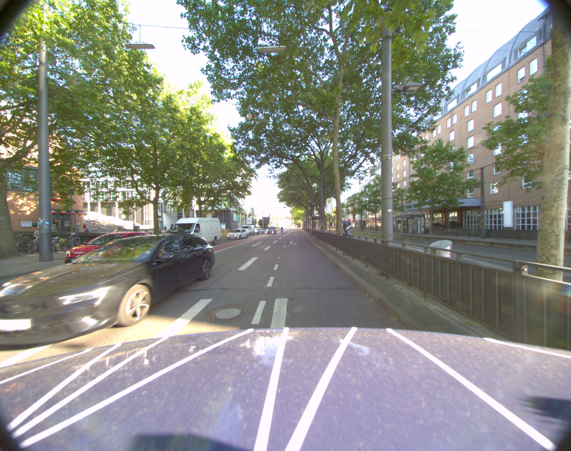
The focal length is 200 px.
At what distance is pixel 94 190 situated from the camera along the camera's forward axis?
22.1m

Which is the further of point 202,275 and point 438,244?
point 438,244

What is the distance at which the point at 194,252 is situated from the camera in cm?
568

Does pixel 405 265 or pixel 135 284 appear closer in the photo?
pixel 135 284

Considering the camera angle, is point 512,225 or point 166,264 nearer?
point 166,264

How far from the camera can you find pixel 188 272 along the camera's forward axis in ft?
16.3

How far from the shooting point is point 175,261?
4640 mm

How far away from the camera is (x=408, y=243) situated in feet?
60.1

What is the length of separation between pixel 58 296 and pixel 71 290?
0.61ft

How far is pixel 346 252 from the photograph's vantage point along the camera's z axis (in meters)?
8.58

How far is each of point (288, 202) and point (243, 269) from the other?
118ft

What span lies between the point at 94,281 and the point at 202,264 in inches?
103

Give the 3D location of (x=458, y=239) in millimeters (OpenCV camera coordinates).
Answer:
(15128, 1027, 17590)

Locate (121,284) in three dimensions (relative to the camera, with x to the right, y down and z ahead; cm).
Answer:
(-259, 89, 316)

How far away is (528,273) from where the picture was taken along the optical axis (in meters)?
6.94

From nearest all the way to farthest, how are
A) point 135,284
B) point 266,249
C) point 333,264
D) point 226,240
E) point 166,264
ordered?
point 135,284 → point 166,264 → point 333,264 → point 266,249 → point 226,240

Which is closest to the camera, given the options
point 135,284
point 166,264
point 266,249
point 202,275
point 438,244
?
point 135,284

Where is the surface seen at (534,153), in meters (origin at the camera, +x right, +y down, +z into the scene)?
(15.75, -4.72, 12.72)

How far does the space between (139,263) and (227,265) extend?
14.5 feet

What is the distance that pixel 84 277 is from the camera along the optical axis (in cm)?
336

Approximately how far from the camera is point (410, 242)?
62.7ft

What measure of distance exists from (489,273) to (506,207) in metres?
37.8

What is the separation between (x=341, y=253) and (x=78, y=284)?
859 cm
